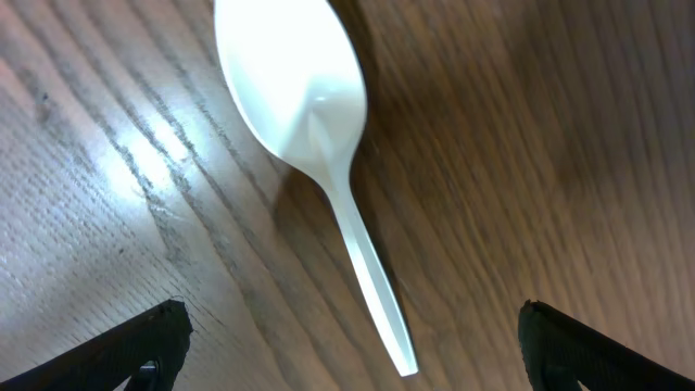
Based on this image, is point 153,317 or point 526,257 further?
point 526,257

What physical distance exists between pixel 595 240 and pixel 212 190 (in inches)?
5.87

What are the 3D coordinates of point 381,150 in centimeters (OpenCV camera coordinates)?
(1.1, -1.6, 12.3)

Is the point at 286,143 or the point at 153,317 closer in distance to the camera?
the point at 153,317

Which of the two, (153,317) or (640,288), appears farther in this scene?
(640,288)

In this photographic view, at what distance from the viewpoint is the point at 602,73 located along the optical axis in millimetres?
115

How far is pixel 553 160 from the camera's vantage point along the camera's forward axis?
126 millimetres

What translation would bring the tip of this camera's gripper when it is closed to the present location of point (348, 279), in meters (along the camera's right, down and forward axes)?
(0.000, 0.000, 0.047)

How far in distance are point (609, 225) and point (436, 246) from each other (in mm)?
69

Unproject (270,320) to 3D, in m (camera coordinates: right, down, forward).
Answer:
(-0.034, 0.053, 0.149)

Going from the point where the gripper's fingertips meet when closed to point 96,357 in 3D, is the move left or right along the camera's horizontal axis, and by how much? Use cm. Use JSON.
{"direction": "left", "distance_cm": 4.6}

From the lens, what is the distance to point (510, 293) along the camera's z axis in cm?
14.8

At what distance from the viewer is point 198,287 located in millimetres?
141

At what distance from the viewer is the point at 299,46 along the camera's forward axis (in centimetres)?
10.3

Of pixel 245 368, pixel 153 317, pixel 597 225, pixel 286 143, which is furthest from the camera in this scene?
pixel 245 368

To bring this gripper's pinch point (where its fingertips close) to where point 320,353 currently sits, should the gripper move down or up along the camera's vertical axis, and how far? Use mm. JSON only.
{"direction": "down", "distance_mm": 36}

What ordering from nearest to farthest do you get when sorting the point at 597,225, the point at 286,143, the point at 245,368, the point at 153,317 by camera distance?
1. the point at 153,317
2. the point at 286,143
3. the point at 597,225
4. the point at 245,368

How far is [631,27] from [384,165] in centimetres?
8.9

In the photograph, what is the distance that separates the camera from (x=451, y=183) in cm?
12.8

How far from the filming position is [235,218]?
13.1 cm

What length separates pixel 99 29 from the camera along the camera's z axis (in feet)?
0.347

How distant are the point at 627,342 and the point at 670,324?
2.0 centimetres

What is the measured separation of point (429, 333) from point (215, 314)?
9.2 centimetres

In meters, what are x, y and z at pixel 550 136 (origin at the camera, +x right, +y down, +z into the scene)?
(0.070, -0.021, 0.123)

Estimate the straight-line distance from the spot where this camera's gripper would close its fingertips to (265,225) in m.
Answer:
0.053

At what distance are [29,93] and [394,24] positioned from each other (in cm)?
11.8

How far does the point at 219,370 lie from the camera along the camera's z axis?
0.158 metres
